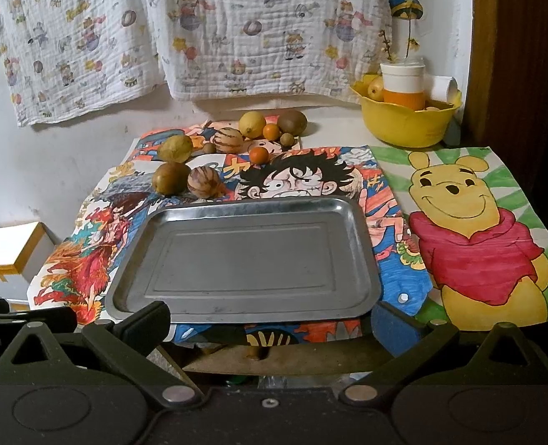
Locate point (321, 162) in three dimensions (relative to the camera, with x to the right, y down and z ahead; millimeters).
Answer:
(81, -103, 522)

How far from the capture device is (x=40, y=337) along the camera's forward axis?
0.212 feet

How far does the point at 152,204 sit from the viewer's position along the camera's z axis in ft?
1.57

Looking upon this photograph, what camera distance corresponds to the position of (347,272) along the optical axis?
0.34 meters

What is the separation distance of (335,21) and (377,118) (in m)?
0.22

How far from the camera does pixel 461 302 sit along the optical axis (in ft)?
0.95

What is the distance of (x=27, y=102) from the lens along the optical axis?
0.62 metres

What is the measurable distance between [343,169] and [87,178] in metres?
0.75

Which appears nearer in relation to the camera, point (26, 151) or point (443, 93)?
point (443, 93)

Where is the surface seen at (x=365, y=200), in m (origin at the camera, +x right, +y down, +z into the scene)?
(0.128, -0.031, 0.426)

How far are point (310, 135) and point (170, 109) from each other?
0.34 meters

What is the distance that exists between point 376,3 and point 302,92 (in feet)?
0.82

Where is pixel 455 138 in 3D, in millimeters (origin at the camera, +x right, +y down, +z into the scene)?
(399, -185, 584)

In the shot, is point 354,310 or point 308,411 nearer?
point 308,411

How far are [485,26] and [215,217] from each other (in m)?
0.60

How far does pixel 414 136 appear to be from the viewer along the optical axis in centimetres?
49.3

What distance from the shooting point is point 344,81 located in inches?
23.27

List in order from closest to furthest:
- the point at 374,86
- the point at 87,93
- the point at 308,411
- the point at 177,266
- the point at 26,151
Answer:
the point at 308,411, the point at 177,266, the point at 374,86, the point at 87,93, the point at 26,151

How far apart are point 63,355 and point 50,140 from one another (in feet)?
3.11

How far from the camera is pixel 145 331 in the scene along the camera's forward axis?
0.343 feet

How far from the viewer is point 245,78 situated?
600mm

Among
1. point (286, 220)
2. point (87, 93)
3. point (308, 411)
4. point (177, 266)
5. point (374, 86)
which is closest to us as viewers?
point (308, 411)

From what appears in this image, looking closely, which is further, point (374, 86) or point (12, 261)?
point (12, 261)
